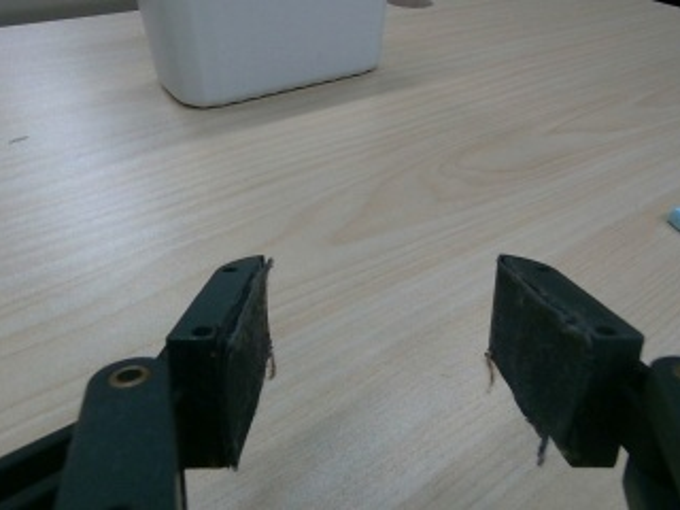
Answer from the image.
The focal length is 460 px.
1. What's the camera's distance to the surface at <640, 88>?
0.32 m
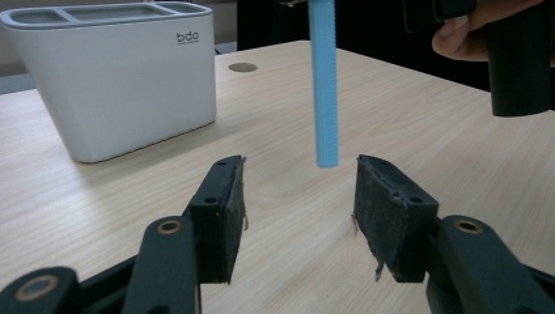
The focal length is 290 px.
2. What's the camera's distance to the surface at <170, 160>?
0.26 m
